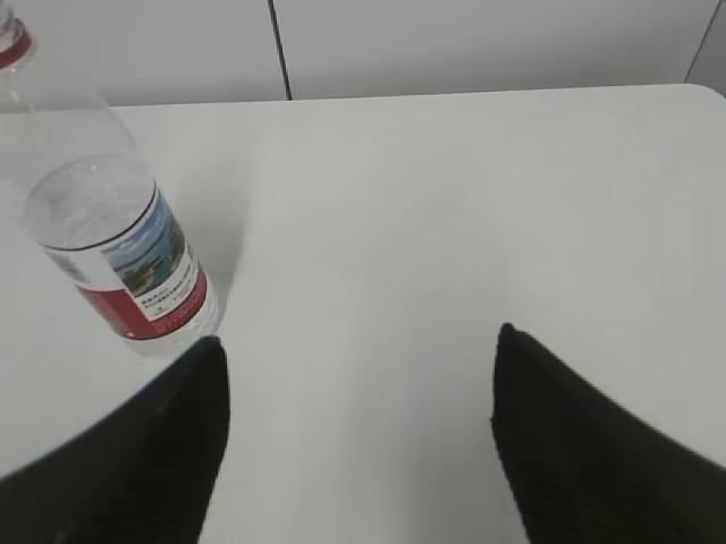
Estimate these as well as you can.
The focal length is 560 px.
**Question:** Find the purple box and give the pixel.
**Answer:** purple box not visible

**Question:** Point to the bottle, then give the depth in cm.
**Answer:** column 107, row 244, 26 cm

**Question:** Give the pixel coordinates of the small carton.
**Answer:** not in frame

